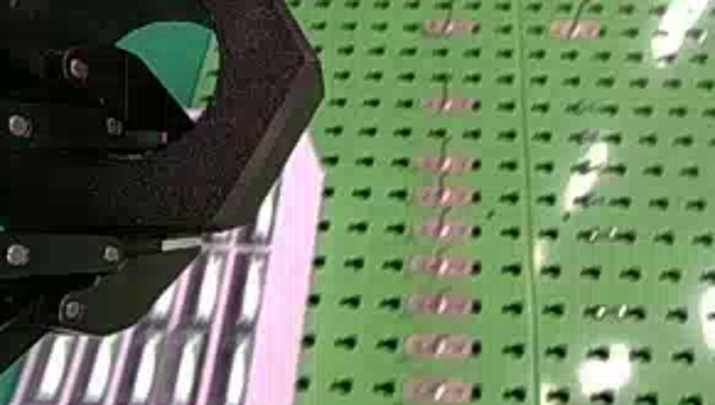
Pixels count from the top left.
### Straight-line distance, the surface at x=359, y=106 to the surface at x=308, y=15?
~20.6cm

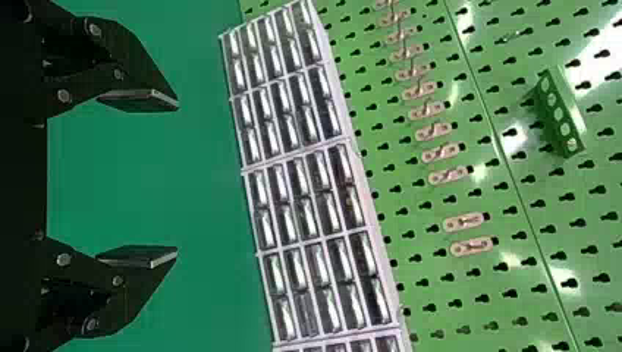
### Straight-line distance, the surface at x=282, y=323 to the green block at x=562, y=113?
~63.6cm

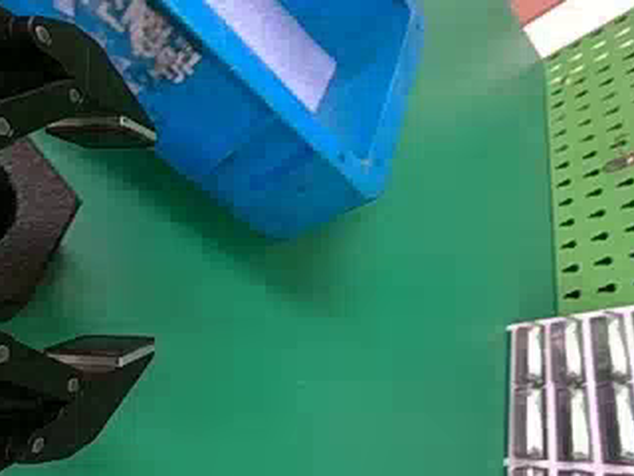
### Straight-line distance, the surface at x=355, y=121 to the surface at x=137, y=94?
~14.4cm

